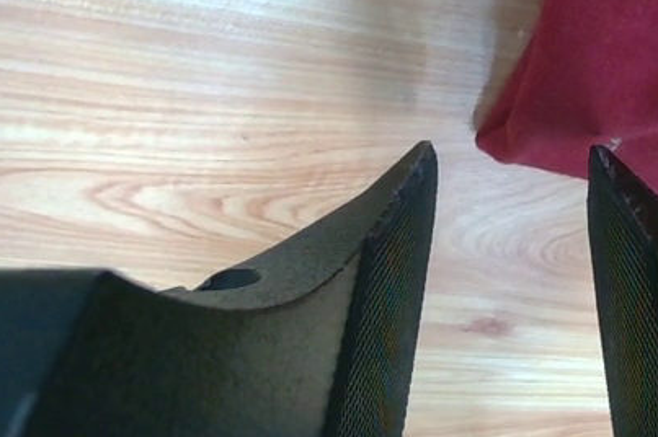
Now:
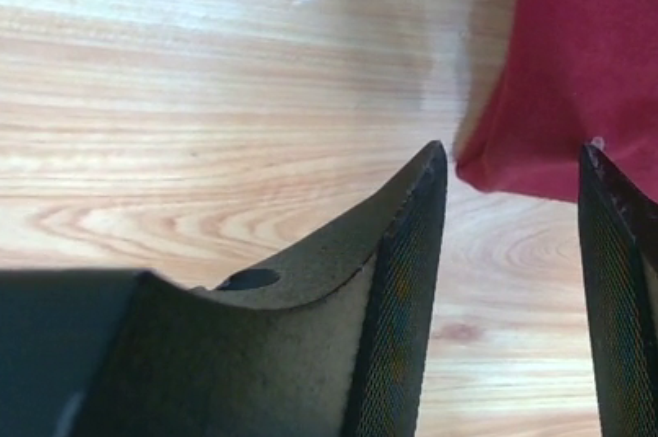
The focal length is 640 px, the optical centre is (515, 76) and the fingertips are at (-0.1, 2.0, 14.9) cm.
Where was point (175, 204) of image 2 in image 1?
[223, 185]
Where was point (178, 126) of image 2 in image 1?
[232, 109]
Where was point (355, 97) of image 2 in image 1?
[405, 88]
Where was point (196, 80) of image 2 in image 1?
[253, 65]
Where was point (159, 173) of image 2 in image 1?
[209, 154]
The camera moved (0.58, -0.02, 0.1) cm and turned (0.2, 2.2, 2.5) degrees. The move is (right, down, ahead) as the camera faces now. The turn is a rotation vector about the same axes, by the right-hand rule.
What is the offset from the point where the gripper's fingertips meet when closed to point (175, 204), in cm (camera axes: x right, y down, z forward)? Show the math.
Match in image 1: (223, 185)
Lens distortion: small
Without the rotation = (223, 185) rotated by (-0.2, -2.2, -2.5) degrees = (198, 203)
Shift in x = 198 - 175 = 23 px
Pixels from centre = 198 - 515 = -317 px
Depth = (focal length * move right - pixels from centre * move ahead) / shift = (640 * 0.58 - (-317) * 0.1) / 23 = (371.2 - (-31.7)) / 23 = 402.9 / 23 = 17.5 cm
Right of the camera = (x - centre x) * depth / focal length = (175 - 515) * 17.5 / 640 = -9.3 cm
Down from the camera = (y - centre y) * depth / focal length = (204 - 76) * 17.5 / 640 = 3.5 cm
From the fingertips = (right, down, depth) - fingertips = (-9.3, 3.5, 17.5) - (-0.1, 2.0, 14.9) = (-9.2, 1.5, 2.6) cm
Between the fingers? no
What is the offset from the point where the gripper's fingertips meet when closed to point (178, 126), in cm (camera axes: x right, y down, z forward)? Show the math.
Match in image 1: (232, 109)
Lens distortion: small
Without the rotation = (232, 109) rotated by (-0.2, -2.2, -2.5) degrees = (204, 125)
Shift in x = 204 - 178 = 26 px
Pixels from centre = 204 - 515 = -311 px
Depth = (focal length * move right - pixels from centre * move ahead) / shift = (640 * 0.58 - (-311) * 0.1) / 26 = (371.2 - (-31.1)) / 26 = 402.3 / 26 = 15.5 cm
Right of the camera = (x - centre x) * depth / focal length = (178 - 515) * 15.5 / 640 = -8.2 cm
Down from the camera = (y - centre y) * depth / focal length = (126 - 76) * 15.5 / 640 = 1.2 cm
From the fingertips = (right, down, depth) - fingertips = (-8.2, 1.2, 15.5) - (-0.1, 2.0, 14.9) = (-8.1, -0.8, 0.6) cm
Between the fingers? no
